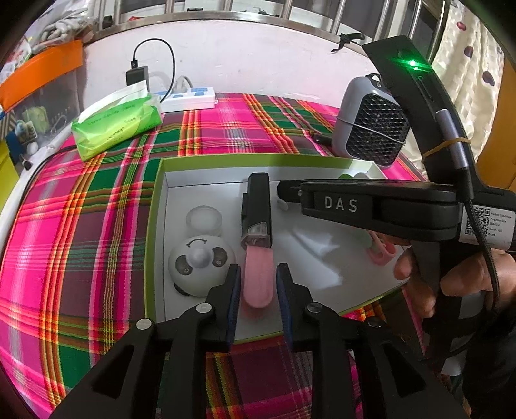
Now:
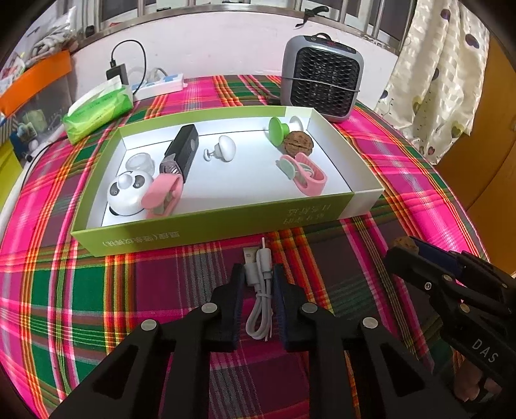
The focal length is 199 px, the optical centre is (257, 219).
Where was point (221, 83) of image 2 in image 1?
[255, 105]
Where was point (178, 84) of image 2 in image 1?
[210, 100]
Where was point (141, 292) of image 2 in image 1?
[243, 385]
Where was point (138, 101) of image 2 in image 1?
[162, 113]
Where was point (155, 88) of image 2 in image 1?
[183, 101]
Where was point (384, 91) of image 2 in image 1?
hidden
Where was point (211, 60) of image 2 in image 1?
[240, 76]
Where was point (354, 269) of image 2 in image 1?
[410, 328]
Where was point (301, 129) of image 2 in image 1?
hidden
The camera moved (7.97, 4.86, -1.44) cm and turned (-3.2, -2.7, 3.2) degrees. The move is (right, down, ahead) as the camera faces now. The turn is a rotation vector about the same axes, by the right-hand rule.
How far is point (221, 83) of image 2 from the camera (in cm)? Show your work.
Match in image 1: (255, 105)
Lens distortion: too large to triangulate
Depth by eye ~ 36.3 cm
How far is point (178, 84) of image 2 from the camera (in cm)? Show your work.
Match in image 1: (210, 100)
Lens distortion: too large to triangulate
Depth by eye ~ 31.6 cm
